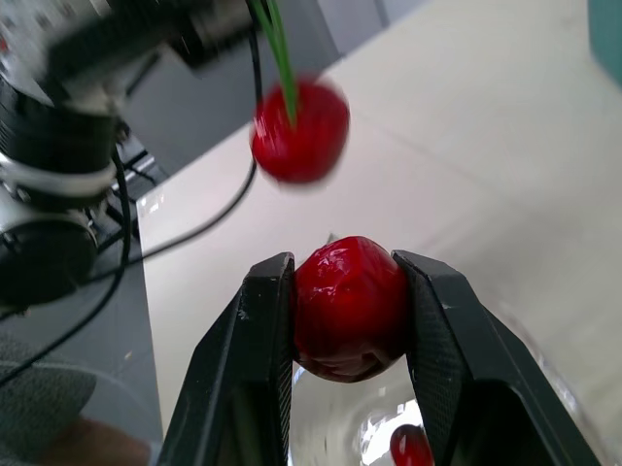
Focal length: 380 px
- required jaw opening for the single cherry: 25 millimetres
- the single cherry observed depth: 78 millimetres
